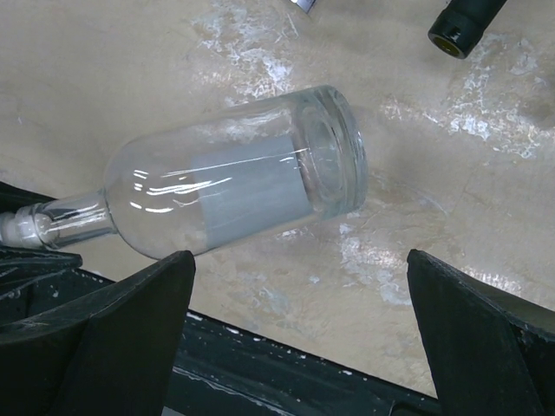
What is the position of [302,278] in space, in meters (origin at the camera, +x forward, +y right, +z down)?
(0.339, 0.023, 0.064)

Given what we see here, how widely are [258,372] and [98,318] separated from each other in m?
0.309

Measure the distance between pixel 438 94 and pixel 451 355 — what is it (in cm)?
23.1

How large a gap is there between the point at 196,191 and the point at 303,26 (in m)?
0.174

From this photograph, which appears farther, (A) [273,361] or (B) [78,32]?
(B) [78,32]

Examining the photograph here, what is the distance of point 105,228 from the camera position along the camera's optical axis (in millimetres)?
259

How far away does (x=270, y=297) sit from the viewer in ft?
1.156

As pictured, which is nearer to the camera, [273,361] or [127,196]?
[127,196]

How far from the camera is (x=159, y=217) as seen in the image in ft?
0.781

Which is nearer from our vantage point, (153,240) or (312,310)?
(153,240)

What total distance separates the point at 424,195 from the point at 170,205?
192 mm

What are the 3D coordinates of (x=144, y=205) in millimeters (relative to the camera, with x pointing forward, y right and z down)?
(237, -82, -1)

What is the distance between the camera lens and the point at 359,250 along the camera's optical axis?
1.043 feet

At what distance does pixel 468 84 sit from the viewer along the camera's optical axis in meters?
0.273

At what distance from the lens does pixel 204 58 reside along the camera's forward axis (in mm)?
343

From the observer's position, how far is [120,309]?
94 millimetres

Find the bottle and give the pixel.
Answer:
(231, 187)

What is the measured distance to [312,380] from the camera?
0.345 meters
